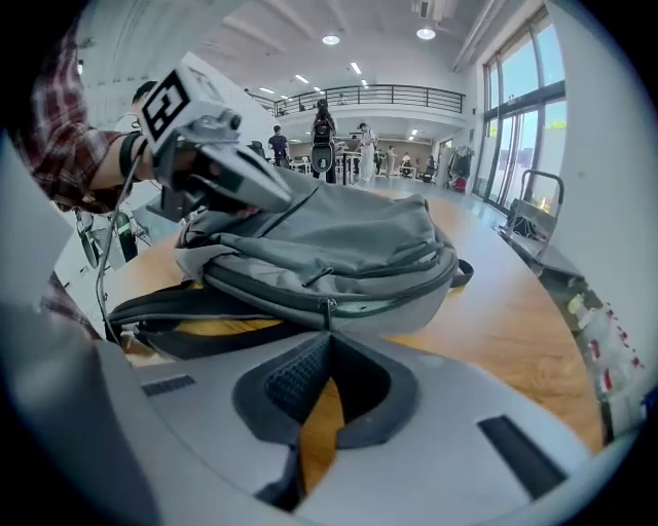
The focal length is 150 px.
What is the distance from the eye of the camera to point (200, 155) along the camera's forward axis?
105 millimetres

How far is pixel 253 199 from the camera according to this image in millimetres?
140

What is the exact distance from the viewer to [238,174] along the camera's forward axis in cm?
12.3

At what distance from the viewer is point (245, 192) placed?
0.432 feet

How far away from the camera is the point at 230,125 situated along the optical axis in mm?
131
